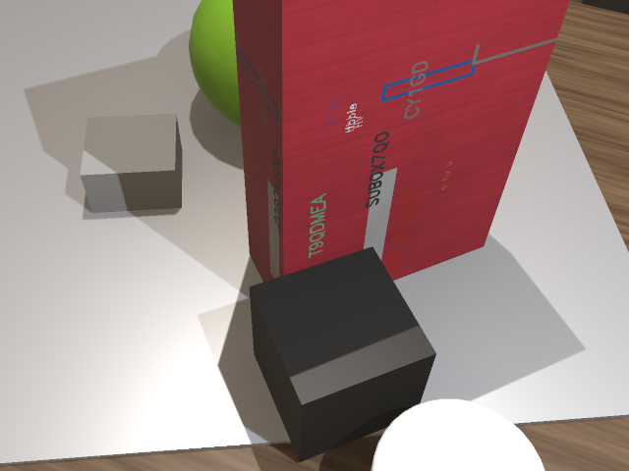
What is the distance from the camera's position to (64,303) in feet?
0.88

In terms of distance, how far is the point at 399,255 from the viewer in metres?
0.27

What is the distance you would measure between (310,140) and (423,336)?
0.221 ft

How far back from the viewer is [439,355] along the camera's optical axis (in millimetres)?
258

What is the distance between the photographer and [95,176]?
278 mm

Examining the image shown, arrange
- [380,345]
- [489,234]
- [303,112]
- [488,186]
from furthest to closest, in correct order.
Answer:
[489,234], [488,186], [380,345], [303,112]

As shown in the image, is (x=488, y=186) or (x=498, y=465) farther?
(x=488, y=186)

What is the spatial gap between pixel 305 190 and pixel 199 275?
0.08m

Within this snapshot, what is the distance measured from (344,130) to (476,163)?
0.06 m

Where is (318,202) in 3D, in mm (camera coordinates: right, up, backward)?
(1, 10, -220)

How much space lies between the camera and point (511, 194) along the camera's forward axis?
308mm

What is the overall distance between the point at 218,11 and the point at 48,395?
15.6 cm

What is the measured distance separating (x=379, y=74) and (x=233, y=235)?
0.12m

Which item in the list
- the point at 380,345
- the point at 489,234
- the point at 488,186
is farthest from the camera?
the point at 489,234

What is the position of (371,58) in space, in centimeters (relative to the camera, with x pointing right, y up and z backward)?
(1.4, 4.5, -18.4)

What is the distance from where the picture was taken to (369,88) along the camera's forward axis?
192mm

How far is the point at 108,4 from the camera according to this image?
385 mm

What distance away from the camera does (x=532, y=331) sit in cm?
26.6

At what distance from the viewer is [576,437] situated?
0.24 m

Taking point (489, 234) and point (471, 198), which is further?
point (489, 234)

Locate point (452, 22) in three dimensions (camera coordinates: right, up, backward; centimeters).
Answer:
(3.6, 5.5, -18.7)

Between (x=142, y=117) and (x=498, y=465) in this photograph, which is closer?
(x=498, y=465)

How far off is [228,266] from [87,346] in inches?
2.35
